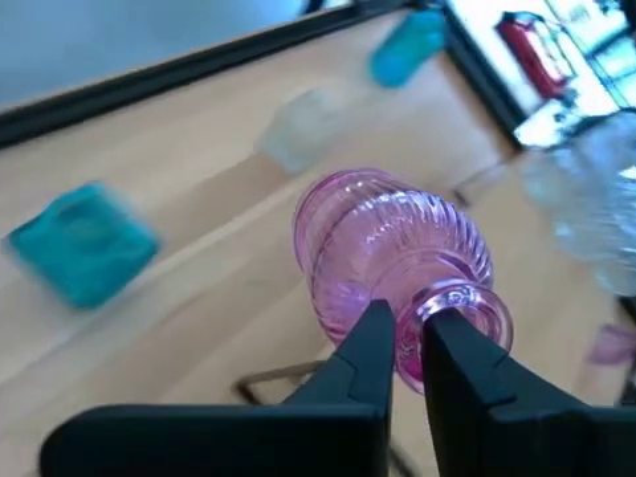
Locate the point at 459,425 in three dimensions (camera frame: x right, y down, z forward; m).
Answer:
(0.023, 0.030, 0.067)

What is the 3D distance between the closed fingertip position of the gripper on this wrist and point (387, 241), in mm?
24

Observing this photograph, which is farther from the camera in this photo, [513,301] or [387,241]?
[513,301]

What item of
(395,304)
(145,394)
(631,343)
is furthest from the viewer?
(631,343)

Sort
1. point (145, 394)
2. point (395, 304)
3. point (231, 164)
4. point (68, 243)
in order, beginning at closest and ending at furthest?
point (395, 304)
point (68, 243)
point (145, 394)
point (231, 164)

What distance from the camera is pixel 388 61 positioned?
1.930ft

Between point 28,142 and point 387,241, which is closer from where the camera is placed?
point 387,241

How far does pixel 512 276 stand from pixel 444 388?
0.361 meters

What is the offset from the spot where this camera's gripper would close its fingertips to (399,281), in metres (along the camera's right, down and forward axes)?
(0.000, -0.009, 0.002)

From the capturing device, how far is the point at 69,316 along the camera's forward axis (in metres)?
0.365

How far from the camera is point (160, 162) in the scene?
1.444ft

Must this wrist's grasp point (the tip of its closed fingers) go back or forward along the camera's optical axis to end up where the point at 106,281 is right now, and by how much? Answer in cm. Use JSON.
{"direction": "forward", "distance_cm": 19.6}

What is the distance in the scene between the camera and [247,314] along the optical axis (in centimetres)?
42.6

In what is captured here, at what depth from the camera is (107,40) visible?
142.4 centimetres

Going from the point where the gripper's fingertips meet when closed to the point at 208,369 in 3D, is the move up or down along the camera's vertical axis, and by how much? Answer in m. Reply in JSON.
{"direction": "down", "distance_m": 0.097}

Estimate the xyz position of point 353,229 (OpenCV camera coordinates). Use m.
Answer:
(0.011, -0.003, 0.131)

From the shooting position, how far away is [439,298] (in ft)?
0.321

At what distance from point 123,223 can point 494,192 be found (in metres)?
0.337

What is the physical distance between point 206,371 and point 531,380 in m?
0.370

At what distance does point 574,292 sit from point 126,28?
1.553 m

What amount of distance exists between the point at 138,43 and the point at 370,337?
1640 millimetres

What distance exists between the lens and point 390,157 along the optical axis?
57.6 centimetres

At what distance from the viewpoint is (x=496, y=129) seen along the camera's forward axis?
0.707 m

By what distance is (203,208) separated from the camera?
44.3 cm

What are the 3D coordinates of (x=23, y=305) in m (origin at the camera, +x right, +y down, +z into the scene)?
(-0.227, 0.052, 0.355)

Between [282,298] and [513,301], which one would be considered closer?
[513,301]

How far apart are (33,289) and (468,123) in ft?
1.998
